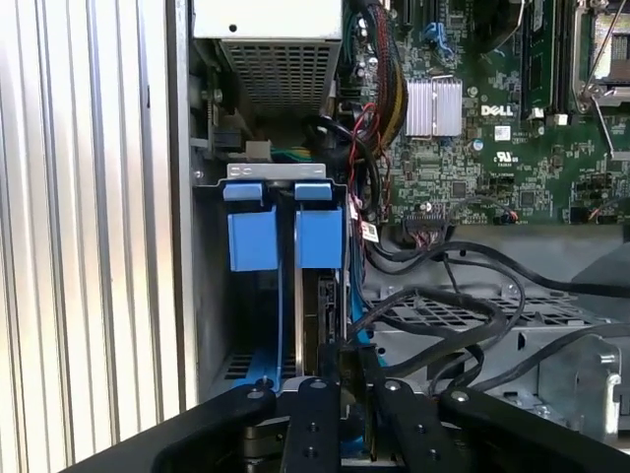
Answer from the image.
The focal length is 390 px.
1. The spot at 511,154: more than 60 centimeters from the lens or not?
No.
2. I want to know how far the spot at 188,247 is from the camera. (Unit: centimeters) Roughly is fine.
16 centimeters.
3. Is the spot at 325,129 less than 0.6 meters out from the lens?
Yes.
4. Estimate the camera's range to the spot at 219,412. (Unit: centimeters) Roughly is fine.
10 centimeters.
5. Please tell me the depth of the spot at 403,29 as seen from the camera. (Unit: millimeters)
304 millimeters.
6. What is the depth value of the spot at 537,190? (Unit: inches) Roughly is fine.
13 inches.
